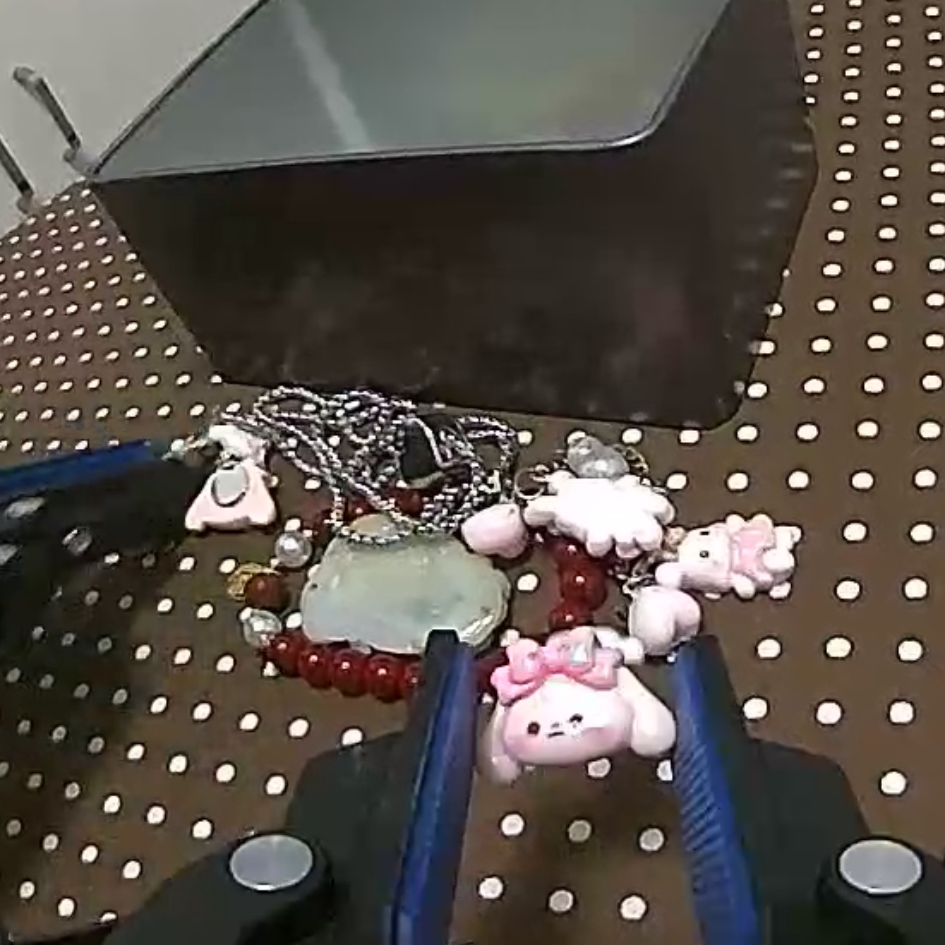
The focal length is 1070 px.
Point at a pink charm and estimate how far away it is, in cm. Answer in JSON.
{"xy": [565, 698], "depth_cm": 12.3}
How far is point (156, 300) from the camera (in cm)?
31.1
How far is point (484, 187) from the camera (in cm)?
18.3
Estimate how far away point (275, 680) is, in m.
0.199
